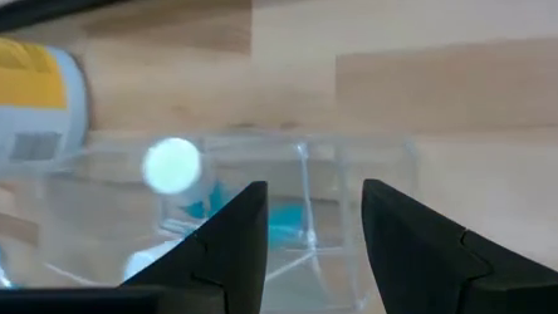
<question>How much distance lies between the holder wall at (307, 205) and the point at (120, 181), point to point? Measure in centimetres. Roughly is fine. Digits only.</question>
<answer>16</answer>
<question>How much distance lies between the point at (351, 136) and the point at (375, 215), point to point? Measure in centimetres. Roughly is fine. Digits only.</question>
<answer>11</answer>
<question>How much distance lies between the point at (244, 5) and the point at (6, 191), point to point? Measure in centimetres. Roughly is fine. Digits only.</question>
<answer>34</answer>
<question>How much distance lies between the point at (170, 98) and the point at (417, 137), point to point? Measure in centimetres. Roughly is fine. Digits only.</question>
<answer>17</answer>
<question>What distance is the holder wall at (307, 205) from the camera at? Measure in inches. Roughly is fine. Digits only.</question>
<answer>9</answer>
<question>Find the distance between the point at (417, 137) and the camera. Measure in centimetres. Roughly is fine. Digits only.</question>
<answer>19</answer>
